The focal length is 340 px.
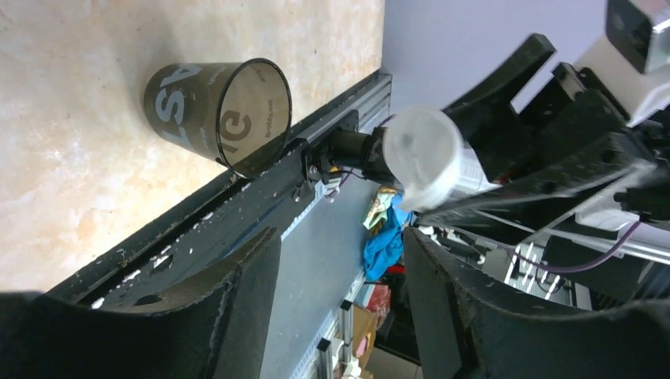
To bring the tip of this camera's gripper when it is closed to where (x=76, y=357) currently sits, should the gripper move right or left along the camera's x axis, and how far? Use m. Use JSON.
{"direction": "left", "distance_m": 0.032}

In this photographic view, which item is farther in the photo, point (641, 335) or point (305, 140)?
point (305, 140)

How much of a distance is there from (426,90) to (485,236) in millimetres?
630

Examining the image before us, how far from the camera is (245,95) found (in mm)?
287

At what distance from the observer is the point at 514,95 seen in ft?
0.83

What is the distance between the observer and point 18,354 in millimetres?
34

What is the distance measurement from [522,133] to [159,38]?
287 mm

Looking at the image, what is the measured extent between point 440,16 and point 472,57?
0.356 feet

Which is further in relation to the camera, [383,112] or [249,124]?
[383,112]

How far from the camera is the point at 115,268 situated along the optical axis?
11.15 inches

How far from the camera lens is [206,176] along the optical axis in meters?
0.35

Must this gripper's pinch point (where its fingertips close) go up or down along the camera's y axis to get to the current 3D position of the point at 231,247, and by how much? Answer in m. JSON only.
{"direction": "down", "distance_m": 0.051}

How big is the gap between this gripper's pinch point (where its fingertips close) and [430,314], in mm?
55

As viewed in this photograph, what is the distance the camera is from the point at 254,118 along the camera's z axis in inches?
11.75

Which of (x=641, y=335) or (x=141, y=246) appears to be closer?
(x=641, y=335)

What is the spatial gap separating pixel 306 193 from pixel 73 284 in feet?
1.11

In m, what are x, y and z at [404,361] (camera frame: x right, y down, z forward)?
(0.790, 2.108, 4.170)

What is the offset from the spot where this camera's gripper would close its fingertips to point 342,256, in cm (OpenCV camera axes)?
(0.4, 13.6, 64.9)

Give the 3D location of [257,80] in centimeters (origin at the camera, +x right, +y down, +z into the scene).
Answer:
(-6.6, -8.6, 27.0)

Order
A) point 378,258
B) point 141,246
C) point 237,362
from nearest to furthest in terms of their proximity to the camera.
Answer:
1. point 237,362
2. point 141,246
3. point 378,258

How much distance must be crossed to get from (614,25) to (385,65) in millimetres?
654

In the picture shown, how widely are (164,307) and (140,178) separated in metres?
0.26

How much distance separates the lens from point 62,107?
218 millimetres

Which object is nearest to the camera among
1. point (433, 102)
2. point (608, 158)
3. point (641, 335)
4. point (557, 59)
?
point (641, 335)

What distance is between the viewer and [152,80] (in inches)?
10.31

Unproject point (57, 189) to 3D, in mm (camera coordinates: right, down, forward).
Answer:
(-191, 0, 227)

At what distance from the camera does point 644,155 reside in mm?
176
